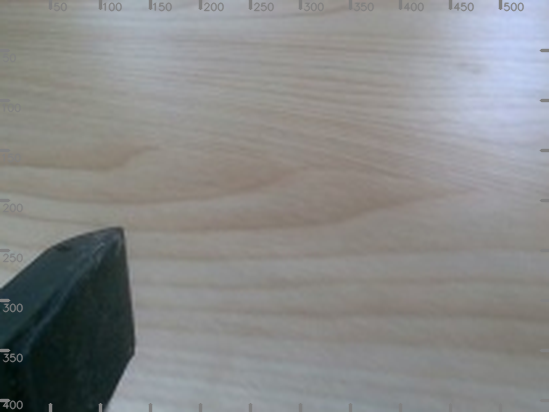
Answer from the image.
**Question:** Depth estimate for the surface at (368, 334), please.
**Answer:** about 149 mm

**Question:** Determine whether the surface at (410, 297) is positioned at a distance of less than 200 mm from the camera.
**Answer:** yes

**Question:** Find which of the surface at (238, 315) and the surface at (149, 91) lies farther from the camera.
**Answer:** the surface at (149, 91)

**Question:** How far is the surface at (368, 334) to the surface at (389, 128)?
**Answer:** about 79 mm

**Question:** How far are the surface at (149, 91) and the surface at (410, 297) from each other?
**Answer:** about 130 mm

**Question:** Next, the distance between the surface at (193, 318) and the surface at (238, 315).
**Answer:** about 12 mm

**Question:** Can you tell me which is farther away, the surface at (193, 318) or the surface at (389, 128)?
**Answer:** the surface at (389, 128)

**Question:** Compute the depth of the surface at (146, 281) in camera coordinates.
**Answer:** about 169 mm

